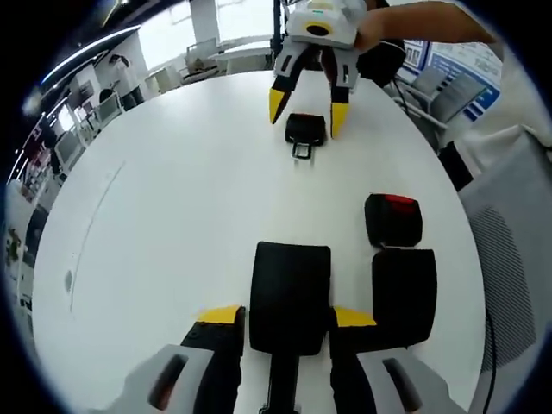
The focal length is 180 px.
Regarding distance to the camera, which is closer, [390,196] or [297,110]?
[390,196]

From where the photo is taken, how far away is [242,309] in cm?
10.5

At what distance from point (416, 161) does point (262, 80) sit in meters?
0.406

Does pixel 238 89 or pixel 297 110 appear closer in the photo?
pixel 297 110

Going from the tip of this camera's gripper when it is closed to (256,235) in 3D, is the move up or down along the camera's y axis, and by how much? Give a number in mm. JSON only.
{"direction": "up", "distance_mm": 45}

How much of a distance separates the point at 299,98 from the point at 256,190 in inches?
9.53

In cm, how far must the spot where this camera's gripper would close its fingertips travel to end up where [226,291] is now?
5.2

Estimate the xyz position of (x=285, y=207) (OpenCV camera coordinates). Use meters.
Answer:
(0.001, -0.011, 0.170)

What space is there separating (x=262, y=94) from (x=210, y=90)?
17.1 cm

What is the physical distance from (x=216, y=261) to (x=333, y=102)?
216 millimetres

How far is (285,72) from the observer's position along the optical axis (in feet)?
0.581

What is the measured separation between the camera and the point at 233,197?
0.176 m

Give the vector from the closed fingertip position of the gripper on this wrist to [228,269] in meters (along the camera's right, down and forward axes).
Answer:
(-0.048, -0.018, 0.025)

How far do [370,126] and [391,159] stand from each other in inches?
3.33

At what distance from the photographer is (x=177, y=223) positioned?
162mm

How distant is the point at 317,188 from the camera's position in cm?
18.1

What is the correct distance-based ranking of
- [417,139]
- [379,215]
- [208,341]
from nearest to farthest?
[208,341], [379,215], [417,139]

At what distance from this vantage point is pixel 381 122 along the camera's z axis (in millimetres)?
260

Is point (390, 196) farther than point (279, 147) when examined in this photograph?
No

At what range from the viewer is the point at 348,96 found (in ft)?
0.575

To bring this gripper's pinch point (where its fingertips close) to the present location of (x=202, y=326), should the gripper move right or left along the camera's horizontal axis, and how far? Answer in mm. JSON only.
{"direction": "left", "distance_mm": 45}

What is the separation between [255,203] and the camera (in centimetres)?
17.2

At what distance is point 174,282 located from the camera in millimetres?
133

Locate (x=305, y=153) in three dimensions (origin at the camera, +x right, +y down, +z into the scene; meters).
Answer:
(0.026, -0.078, 0.207)

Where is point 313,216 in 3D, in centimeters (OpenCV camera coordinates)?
(2.7, -0.3, 16.5)

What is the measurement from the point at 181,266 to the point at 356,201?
0.583 feet

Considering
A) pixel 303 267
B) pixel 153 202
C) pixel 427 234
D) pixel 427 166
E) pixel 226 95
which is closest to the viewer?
pixel 303 267
